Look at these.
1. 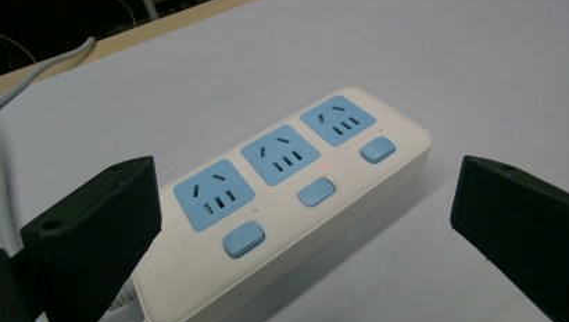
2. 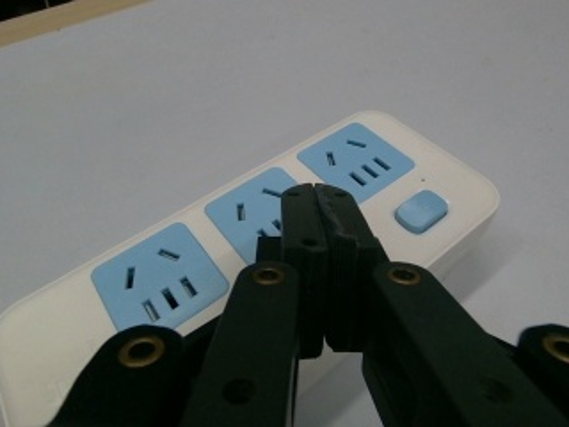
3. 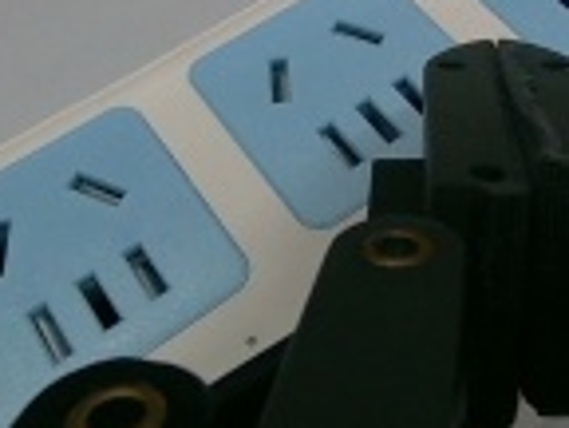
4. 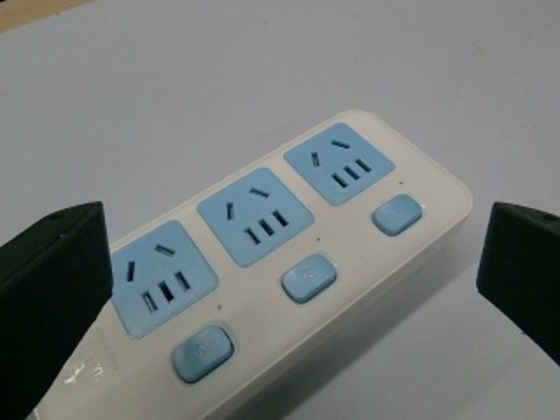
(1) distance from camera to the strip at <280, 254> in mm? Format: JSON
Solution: {"estimate_mm": 134}
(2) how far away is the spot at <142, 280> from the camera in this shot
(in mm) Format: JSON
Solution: {"estimate_mm": 130}
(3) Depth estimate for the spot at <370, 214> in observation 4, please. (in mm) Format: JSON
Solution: {"estimate_mm": 142}
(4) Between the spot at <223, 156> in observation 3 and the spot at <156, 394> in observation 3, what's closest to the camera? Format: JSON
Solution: {"estimate": "spot at <156, 394> in observation 3"}
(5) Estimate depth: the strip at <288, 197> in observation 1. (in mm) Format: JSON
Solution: {"estimate_mm": 148}
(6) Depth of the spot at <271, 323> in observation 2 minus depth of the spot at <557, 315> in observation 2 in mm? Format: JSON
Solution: {"estimate_mm": -74}
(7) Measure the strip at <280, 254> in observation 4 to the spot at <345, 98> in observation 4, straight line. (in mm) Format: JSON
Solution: {"estimate_mm": 122}
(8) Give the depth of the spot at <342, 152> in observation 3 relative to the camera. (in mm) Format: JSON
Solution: {"estimate_mm": 115}
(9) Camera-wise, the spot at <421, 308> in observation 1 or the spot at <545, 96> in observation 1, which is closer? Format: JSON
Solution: {"estimate": "spot at <421, 308> in observation 1"}
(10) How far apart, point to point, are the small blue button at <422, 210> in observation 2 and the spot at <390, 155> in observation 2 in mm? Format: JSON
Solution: {"estimate_mm": 29}
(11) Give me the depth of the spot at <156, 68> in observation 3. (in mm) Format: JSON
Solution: {"estimate_mm": 126}
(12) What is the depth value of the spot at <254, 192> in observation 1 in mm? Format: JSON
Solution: {"estimate_mm": 152}
